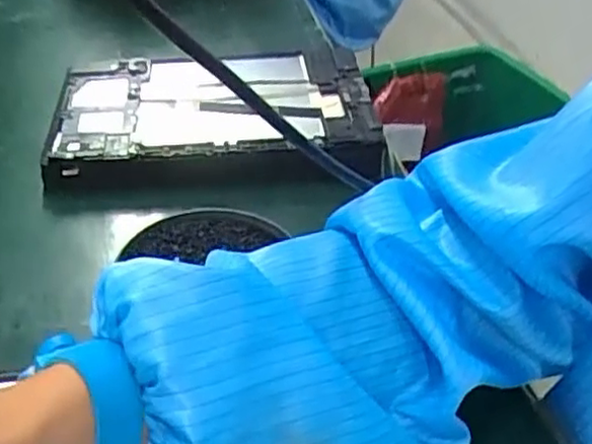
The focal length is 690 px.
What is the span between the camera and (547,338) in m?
0.314

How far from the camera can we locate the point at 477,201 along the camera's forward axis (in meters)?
0.294

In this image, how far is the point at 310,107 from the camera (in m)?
0.521

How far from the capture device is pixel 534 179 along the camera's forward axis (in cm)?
29.3

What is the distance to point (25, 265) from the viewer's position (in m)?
0.423

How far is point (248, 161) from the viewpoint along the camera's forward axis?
48.6 cm

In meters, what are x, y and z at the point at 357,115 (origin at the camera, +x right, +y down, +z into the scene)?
(0.045, -0.078, 0.509)

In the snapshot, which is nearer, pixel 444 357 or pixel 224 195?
pixel 444 357

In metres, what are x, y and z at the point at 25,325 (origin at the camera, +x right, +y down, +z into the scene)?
(-0.152, 0.058, 0.383)

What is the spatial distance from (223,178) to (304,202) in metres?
0.060

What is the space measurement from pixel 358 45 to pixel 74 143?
689mm

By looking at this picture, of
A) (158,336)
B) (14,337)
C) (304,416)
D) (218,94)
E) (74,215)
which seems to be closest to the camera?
(158,336)

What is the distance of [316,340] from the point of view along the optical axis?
10.10 inches

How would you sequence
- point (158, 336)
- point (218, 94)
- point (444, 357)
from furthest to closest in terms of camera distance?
point (218, 94) > point (444, 357) > point (158, 336)

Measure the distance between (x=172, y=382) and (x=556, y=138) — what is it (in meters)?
0.190

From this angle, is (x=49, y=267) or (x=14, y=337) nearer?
(x=14, y=337)

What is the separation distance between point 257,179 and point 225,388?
271 millimetres

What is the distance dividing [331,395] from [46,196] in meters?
0.299

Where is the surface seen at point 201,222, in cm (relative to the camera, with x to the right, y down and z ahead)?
(-5.9, 0.0, 43.3)

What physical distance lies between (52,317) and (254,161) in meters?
0.176

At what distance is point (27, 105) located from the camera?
0.549 m

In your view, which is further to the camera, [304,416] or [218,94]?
[218,94]

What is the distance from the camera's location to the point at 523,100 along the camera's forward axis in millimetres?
939
